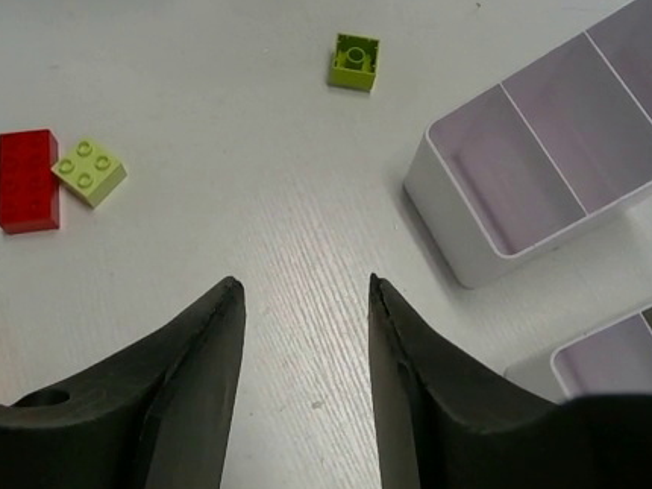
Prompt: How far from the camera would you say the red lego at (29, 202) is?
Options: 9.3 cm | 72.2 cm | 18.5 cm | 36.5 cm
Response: 36.5 cm

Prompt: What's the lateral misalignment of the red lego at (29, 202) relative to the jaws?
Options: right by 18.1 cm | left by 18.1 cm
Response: left by 18.1 cm

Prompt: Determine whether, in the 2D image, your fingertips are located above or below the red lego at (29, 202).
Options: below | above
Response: below

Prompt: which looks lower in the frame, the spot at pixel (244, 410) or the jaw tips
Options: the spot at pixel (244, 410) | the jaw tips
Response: the spot at pixel (244, 410)

